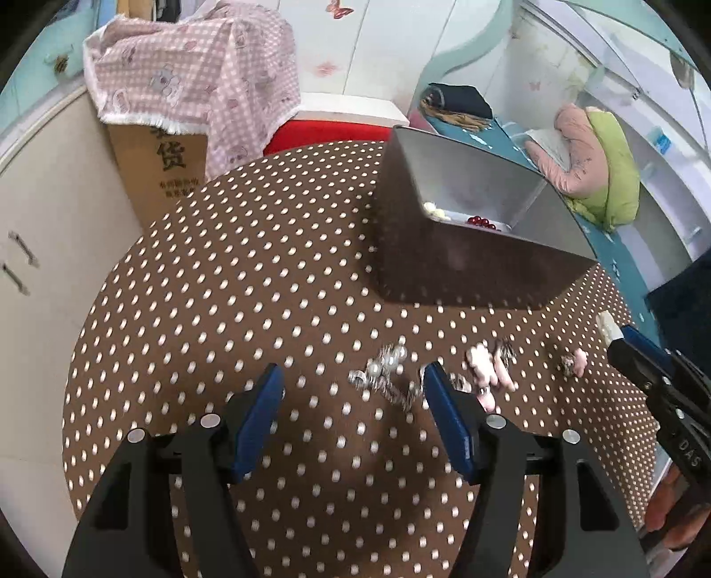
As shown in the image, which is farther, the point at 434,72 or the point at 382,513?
the point at 434,72

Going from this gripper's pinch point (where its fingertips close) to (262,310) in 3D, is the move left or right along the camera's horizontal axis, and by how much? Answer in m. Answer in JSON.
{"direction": "left", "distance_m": 0.052}

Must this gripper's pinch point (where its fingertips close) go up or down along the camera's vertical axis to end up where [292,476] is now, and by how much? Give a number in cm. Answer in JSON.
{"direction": "down", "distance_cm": 4.7}

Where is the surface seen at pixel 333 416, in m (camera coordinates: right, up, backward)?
(-0.011, -0.057, -0.125)

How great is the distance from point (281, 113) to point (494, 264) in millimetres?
1113

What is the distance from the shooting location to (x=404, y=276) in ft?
0.463

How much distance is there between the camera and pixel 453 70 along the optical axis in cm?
103.3

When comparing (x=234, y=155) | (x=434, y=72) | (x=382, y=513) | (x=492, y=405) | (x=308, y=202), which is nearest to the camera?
(x=382, y=513)

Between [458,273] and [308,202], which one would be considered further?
[308,202]

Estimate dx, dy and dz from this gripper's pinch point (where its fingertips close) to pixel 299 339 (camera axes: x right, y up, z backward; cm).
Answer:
(-3.0, 1.3, -1.1)

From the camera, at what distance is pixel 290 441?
114 mm

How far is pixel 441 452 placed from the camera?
4.85 inches

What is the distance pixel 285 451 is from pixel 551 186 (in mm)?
263

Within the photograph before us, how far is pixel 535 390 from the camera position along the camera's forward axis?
152 mm

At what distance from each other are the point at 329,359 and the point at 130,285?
5.45 inches

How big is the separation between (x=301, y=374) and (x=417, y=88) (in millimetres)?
1586

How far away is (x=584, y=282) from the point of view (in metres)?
0.230

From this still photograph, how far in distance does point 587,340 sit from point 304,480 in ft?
0.833

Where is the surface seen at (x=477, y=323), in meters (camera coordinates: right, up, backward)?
(0.079, -0.017, -0.170)

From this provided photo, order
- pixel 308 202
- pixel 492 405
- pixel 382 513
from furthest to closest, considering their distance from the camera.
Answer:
pixel 308 202 > pixel 492 405 > pixel 382 513

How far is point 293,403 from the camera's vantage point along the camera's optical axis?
0.124 m

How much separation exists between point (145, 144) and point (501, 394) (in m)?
0.967

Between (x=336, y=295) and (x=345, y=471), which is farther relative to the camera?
(x=336, y=295)

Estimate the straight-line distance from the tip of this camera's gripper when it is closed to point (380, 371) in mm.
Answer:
14

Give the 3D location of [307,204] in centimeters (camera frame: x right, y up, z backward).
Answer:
(-3.7, 6.9, -19.4)

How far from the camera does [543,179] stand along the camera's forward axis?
17.8 centimetres

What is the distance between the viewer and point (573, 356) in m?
0.170
